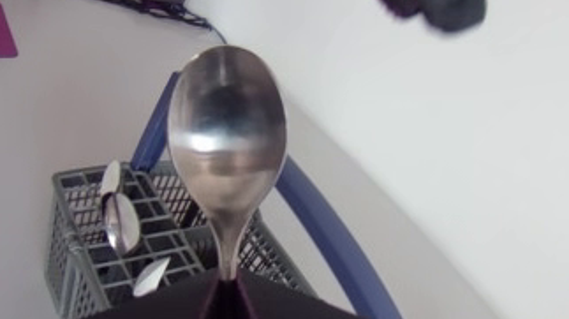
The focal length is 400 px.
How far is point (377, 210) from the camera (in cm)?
67.0
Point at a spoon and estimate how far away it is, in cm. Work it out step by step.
Pixel: (226, 129)
Edges: (173, 163), (282, 163)
Apparent span = 282 − 173 = 109 px
Real span ≈ 2.6 cm
Depth = focal length × real span / apparent span = 400 × 2.6 / 109 = 9.5 cm
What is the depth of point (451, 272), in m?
0.624
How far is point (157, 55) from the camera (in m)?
0.769
